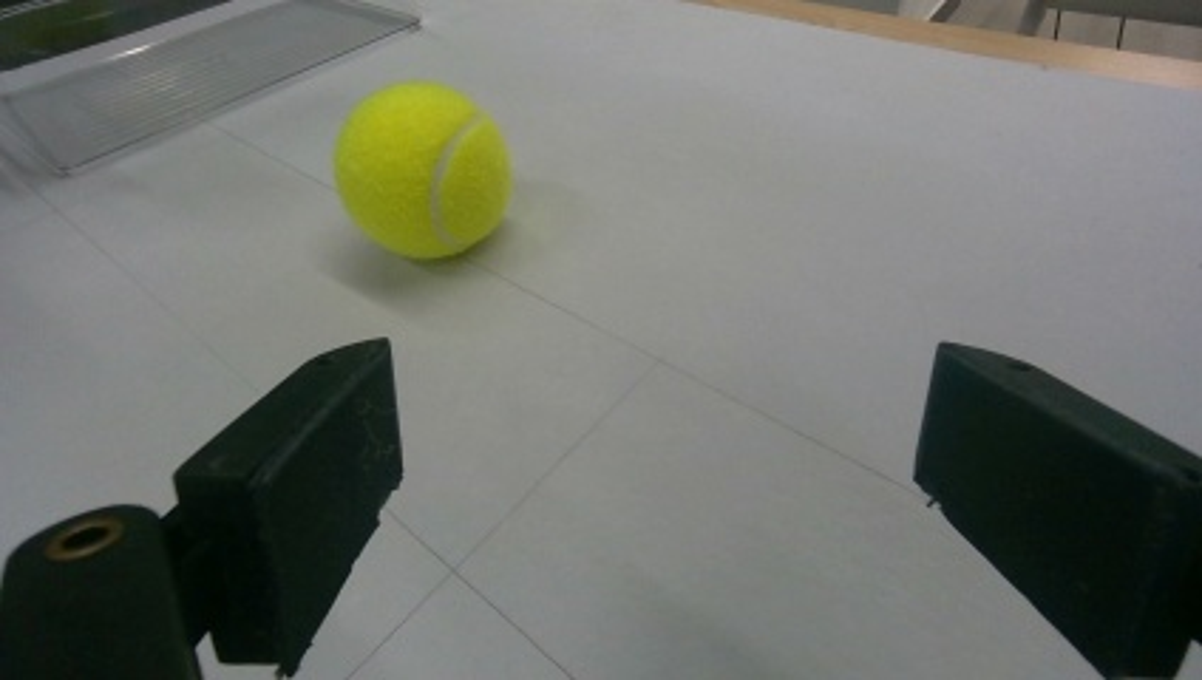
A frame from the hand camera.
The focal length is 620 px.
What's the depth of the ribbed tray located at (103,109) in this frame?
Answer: It's roughly 38.7 cm from the lens.
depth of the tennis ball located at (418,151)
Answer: The camera is 21.3 cm from the tennis ball located at (418,151).
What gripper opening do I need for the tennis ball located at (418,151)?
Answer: Just about 6.2 cm.
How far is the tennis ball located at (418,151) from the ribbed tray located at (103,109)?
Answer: Around 31.5 cm, point to point.
